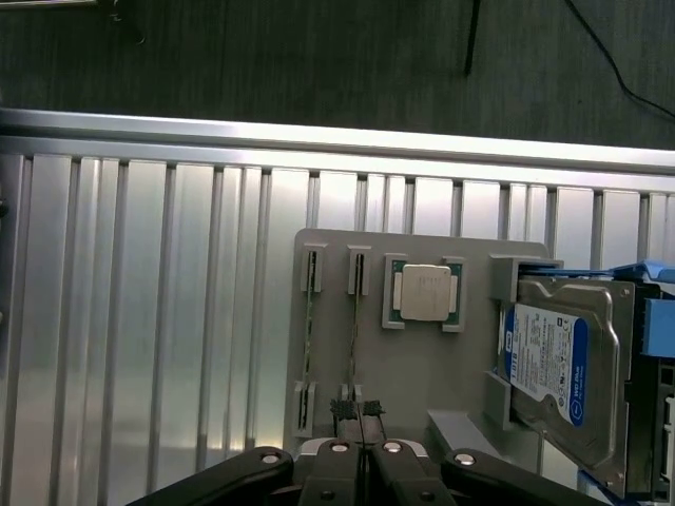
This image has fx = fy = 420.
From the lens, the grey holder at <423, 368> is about 335 millimeters away.
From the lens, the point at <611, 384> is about 199 millimeters away.
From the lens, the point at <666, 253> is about 350 millimeters away.
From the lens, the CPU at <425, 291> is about 323 millimeters away.
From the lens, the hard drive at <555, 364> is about 247 millimeters away.
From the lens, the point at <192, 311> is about 341 millimeters away.
